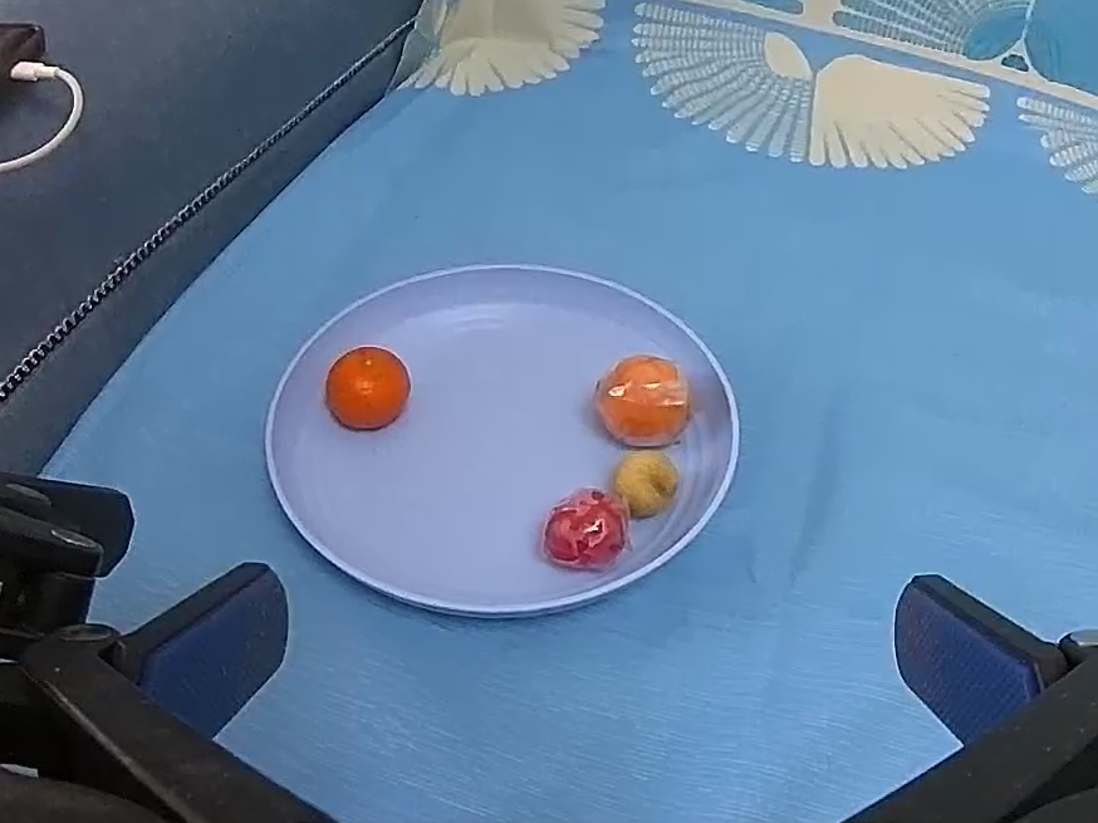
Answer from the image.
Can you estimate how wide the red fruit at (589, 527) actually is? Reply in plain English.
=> The width of the red fruit at (589, 527) is 3.2 cm.
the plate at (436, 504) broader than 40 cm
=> nope
